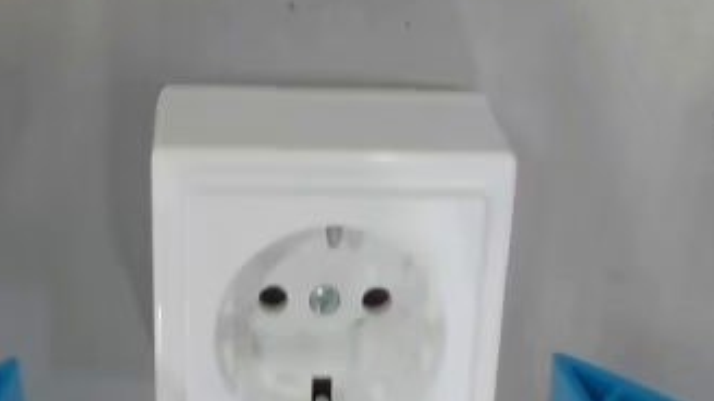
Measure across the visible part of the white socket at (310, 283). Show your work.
True span ≈ 6.1 cm
Endpoints: (156, 282), (504, 285)
Span in pixels = sqrt((504 - 156)^2 + (285 - 282)^2) = 348 px
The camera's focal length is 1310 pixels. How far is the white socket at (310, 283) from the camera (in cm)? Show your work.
Distance = focal length * true span / span in pixels = 1310 * 6.1 / 348 = 23.0 cm
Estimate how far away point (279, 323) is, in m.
0.246
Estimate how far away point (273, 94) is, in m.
0.256
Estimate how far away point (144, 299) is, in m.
0.278
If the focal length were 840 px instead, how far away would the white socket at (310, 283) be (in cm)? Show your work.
Distance = focal length * true span / span in pixels = 840 * 6.1 / 348 = 14.7 cm
